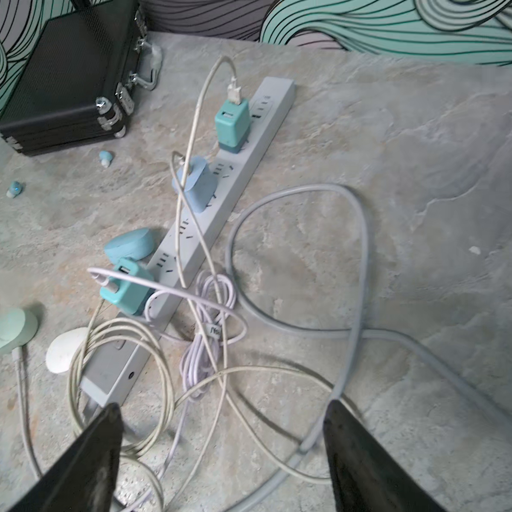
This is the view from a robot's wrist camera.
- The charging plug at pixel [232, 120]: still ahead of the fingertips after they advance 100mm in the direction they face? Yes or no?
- Yes.
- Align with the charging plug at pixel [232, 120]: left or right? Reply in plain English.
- To center on the charging plug at pixel [232, 120], the arm must translate right.
